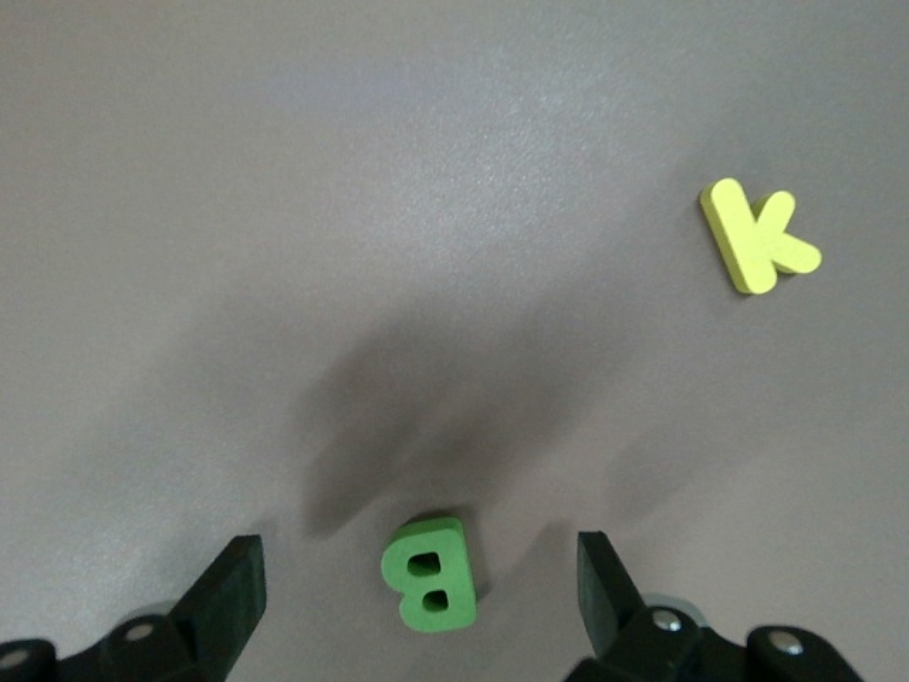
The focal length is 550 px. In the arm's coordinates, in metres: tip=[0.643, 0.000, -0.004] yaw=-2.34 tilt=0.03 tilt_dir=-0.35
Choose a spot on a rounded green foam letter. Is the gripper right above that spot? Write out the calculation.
Rounded green foam letter: at (423, 560)
Spot straight below the gripper: (421, 543)
Gap right in the picture ≈ 0.001 m
Gap up in the picture ≈ -0.005 m
Picture right, in the arm's axes = (cos(yaw), sin(yaw)) = (cos(-2.34), sin(-2.34)) = (-0.696, -0.718)
Picture up, in the arm's axes = (-sin(yaw), cos(yaw)) = (0.718, -0.696)
Move = gap right * picture right + gap up * picture up = 0.001 * (-0.696, -0.718) + (-0.005) * (0.718, -0.696) = (-0.004, 0.003) m
New position = tip + move = (0.643, 0.000) + (-0.004, 0.003) = (0.639, 0.003) m
Length of the move = sqrt((-0.004)^2 + 0.003^2) = 0.005 m
Lined up (within 0.02 m)? 0.005 < 0.02, so yes
